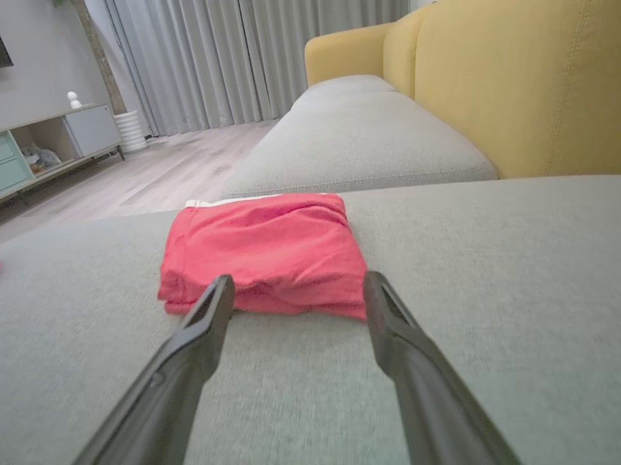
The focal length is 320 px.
- range to pixel [238, 194]: 65.5 centimeters
- pixel [423, 36] z-depth: 131.4 centimeters
- pixel [535, 309] depth (from camera): 21.3 centimeters
- d_depth(pixel [191, 108], pixel [167, 162]): 113.1 centimeters
